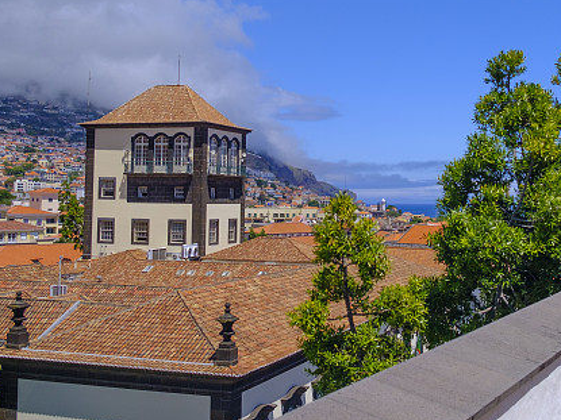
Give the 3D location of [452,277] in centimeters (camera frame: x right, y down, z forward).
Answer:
(342, 135, 1469)

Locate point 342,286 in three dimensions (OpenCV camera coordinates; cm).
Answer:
(141, 172, 1682)

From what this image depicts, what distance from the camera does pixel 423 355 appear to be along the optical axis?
341cm

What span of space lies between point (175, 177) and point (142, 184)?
2.40m

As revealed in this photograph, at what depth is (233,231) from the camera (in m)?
54.0

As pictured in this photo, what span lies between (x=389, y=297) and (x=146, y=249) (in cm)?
3795

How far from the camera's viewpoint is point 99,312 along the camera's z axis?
2446 cm

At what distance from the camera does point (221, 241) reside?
2080 inches

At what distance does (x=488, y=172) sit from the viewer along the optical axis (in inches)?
576

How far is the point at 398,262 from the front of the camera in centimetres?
3855

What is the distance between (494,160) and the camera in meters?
14.4

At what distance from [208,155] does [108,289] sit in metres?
22.2

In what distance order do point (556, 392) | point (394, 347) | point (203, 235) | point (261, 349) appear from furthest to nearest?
point (203, 235), point (261, 349), point (394, 347), point (556, 392)

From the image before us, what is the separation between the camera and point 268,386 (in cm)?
2073

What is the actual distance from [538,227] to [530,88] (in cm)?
297

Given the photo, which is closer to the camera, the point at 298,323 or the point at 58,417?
the point at 298,323

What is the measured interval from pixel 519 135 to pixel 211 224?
3840 centimetres

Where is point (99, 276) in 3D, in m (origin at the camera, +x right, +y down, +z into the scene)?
(-8.75, 3.18, 38.18)

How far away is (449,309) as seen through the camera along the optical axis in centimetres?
1533

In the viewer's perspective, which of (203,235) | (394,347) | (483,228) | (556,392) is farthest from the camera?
(203,235)

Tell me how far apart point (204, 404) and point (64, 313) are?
7911mm

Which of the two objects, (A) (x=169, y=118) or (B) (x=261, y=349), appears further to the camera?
(A) (x=169, y=118)

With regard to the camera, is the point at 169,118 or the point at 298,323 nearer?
the point at 298,323
